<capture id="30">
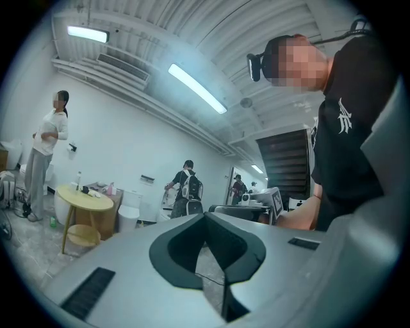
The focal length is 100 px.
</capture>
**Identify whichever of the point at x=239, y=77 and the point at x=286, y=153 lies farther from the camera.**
point at x=286, y=153

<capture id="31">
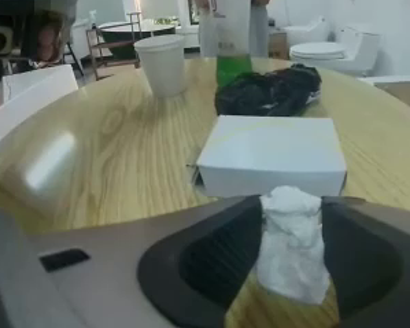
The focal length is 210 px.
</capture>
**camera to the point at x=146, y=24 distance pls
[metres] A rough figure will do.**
3.1

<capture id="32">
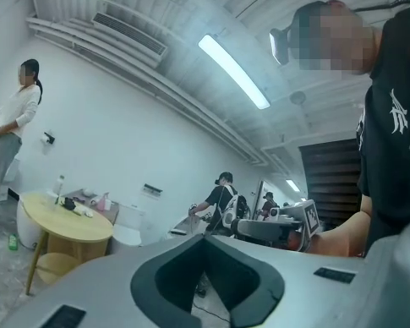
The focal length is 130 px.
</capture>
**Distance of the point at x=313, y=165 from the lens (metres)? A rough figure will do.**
2.3

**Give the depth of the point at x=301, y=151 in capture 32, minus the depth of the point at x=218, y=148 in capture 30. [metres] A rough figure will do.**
-0.9

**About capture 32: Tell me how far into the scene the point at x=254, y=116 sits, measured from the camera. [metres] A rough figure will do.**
2.2

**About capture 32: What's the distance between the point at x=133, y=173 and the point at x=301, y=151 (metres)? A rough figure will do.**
3.2

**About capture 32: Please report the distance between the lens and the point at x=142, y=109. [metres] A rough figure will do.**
1.9

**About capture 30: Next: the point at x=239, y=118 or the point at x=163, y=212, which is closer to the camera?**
point at x=163, y=212

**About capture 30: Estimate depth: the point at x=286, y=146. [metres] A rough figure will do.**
2.0

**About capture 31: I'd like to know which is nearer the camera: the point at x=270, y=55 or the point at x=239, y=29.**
point at x=239, y=29

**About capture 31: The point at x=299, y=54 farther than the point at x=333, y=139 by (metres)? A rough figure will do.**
1.2

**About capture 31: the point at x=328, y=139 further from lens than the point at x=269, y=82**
No.

